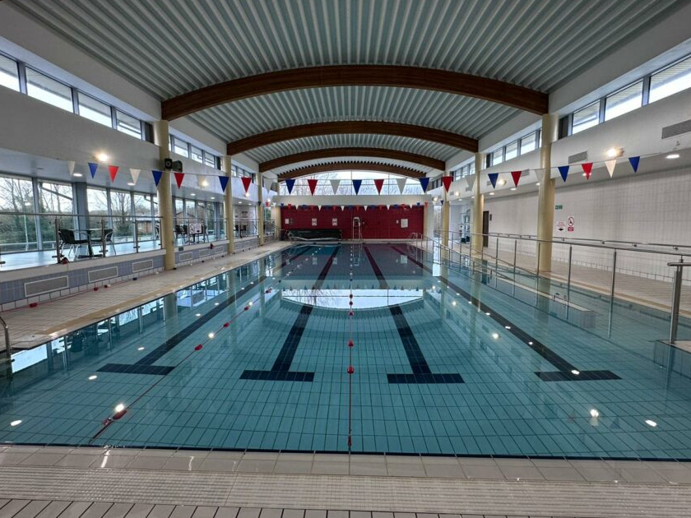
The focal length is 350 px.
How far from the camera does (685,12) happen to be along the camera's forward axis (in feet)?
14.5

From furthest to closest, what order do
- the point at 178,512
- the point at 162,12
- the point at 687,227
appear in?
the point at 687,227 > the point at 162,12 > the point at 178,512

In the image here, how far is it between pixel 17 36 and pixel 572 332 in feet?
25.6

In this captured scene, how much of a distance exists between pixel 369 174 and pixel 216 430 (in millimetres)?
20515

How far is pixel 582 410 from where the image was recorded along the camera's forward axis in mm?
2331

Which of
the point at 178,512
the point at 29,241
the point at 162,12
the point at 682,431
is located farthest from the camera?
the point at 29,241

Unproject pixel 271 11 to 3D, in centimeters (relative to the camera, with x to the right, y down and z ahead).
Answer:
(-114, -380, 524)

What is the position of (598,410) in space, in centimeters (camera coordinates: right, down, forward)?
(164, 98, 232)

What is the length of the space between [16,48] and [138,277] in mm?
4235

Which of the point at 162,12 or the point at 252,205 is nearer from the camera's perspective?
the point at 162,12

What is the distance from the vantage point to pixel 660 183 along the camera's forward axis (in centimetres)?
666

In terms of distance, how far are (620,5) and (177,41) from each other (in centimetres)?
661

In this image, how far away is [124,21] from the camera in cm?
503

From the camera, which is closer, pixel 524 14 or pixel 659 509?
pixel 659 509

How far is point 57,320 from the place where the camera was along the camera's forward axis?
4151 millimetres

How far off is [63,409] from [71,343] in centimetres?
151

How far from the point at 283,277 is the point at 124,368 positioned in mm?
4848

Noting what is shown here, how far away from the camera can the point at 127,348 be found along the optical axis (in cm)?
343

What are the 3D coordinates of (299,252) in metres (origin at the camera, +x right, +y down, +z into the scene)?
(-1.85, -0.29, 13.64)

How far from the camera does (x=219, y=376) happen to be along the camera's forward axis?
285 cm

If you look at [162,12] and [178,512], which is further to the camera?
[162,12]

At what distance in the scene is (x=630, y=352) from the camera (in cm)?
328

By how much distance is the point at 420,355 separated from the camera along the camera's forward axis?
3336mm
